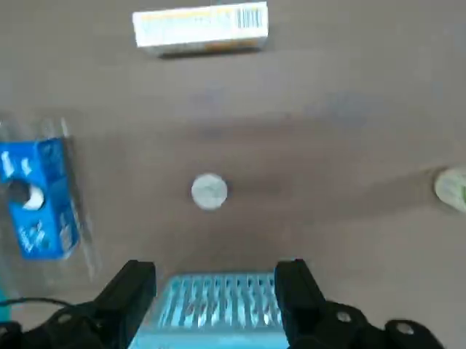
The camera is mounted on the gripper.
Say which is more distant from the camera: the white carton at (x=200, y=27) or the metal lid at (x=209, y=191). The metal lid
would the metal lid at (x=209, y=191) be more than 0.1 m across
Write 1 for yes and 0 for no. 0
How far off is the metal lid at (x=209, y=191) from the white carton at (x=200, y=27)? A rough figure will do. 25 cm
